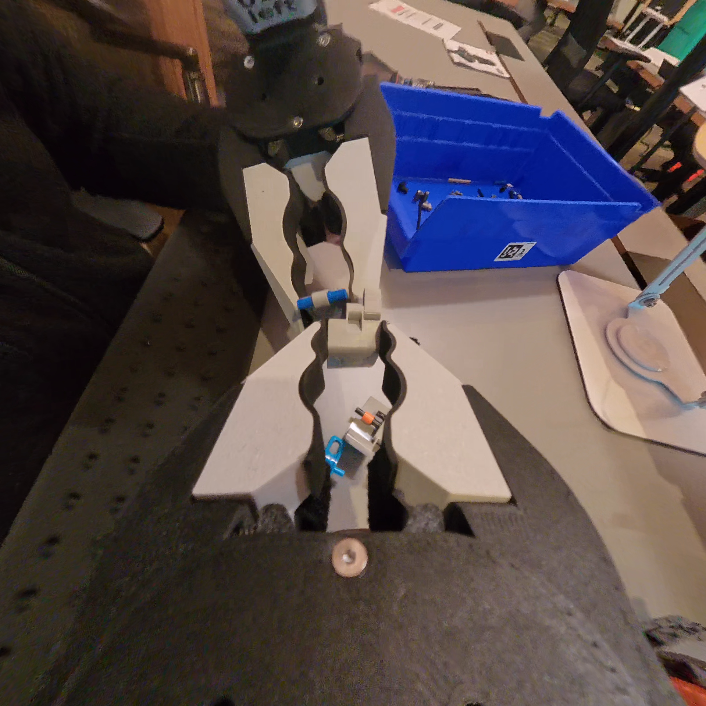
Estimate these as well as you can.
Quick one: depth of the surface at (194,612)? Answer in centimeters. Roughly is fine.
4cm.
Not the pixel distance, the real one: how far is the surface at (453,382) from the surface at (665,51)?
A: 2147cm
B: 338cm
C: 626cm
D: 1160cm
B
Roughly how far is the surface at (163,348) from the surface at (461,118) in the actual scene?
A: 64cm
B: 46cm
B
What's the z-distance of the surface at (453,382) from the camera?
A: 6cm
B: 4cm
C: 9cm
D: 15cm
C
Depth estimate for the surface at (665,51), please.
A: 194cm
B: 118cm
C: 532cm
D: 322cm
A
